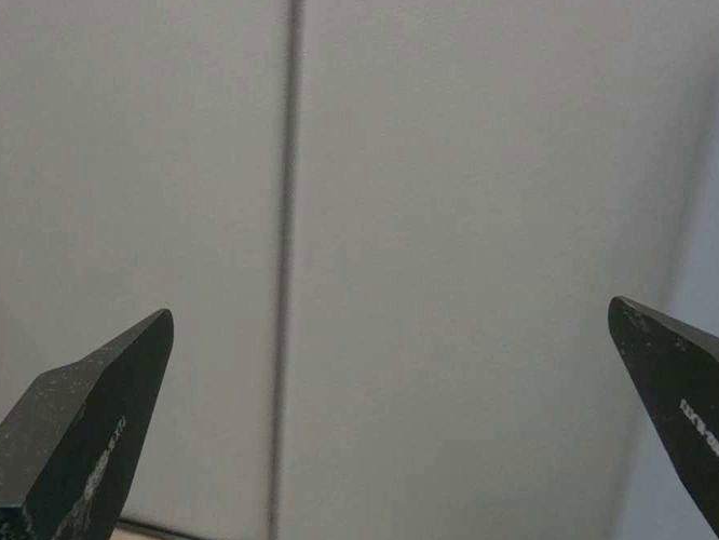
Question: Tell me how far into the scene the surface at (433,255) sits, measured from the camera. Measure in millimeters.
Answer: Looks like 590 millimeters.

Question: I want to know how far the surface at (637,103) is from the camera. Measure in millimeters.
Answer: I'd estimate 521 millimeters.

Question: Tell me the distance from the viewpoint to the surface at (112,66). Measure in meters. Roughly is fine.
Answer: Its depth is about 0.57 meters.

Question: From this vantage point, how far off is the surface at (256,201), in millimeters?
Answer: 597 millimeters from the camera.

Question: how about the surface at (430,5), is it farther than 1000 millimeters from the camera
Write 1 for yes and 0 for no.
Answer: 0

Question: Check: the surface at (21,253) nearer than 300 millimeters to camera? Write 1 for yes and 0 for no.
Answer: 0

